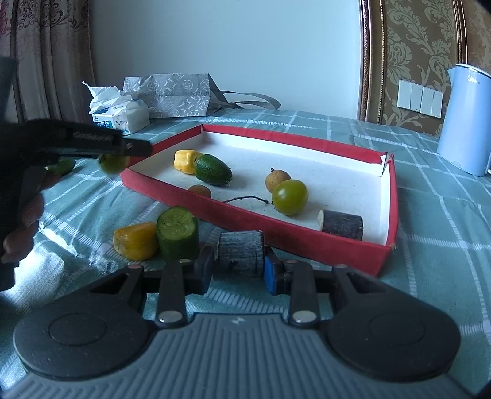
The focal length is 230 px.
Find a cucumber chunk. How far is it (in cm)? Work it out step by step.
Position in the image: (177, 233)
Edges: (156, 234), (198, 232)
Apparent span = sqrt((198 - 156)**2 + (234 - 232)**2) = 42 px
Physical span ~ 3.1 cm
Depth = focal length * physical span / apparent span = 230 * 3.1 / 42 = 17.0 cm
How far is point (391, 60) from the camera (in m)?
0.482
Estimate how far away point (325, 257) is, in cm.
15.9
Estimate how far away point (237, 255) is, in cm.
12.5
